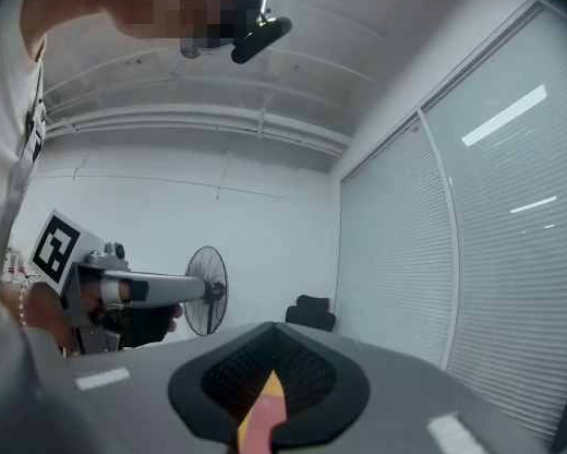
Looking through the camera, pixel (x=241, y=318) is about one hundred fifty-two centimetres away.
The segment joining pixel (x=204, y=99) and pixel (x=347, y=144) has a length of one hundred ninety-six centimetres.
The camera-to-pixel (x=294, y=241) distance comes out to one hundred eighty-five centimetres.
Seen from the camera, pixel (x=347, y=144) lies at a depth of one hundred seventy-two centimetres.
